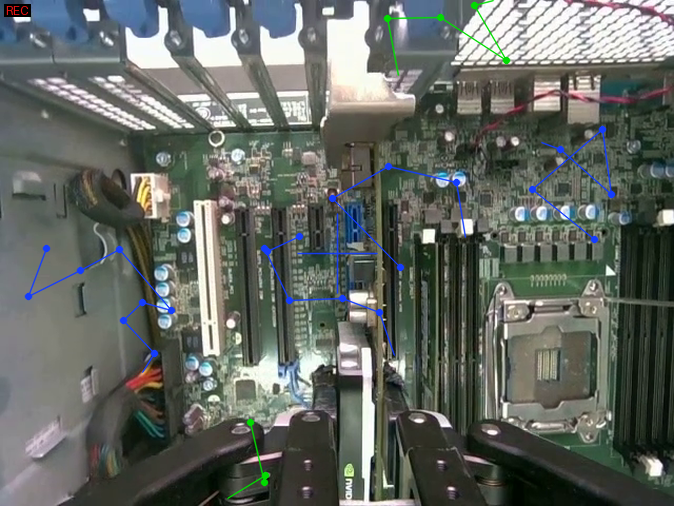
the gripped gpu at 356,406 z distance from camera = 13.0 cm.
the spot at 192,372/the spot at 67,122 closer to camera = The spot at 67,122.
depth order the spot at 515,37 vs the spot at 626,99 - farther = The spot at 626,99.
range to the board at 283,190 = 23.6 cm.
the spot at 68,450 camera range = 16.7 cm.
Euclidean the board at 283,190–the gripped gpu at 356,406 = 14.1 cm.
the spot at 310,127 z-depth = 23.0 cm.
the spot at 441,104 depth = 22.3 cm.
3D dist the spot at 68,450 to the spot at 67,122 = 13.6 cm.
